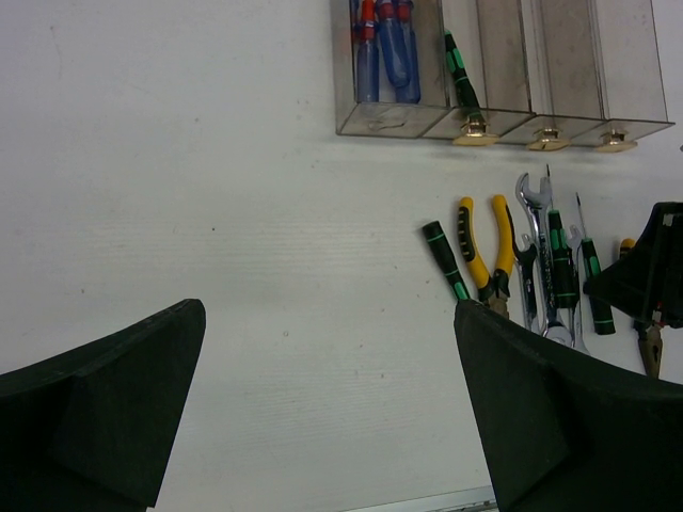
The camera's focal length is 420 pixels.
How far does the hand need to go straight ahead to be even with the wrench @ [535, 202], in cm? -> Around 22.1 cm
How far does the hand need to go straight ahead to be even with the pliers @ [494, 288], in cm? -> Around 13.8 cm
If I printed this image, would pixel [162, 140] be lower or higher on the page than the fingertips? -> Higher
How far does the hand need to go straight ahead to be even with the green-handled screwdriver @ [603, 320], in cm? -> Around 13.0 cm
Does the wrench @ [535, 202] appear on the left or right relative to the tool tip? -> Right
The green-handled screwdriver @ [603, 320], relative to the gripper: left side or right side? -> Right
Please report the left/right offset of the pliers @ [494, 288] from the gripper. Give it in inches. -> 5.6 in right
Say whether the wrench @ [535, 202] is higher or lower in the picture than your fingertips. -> Higher
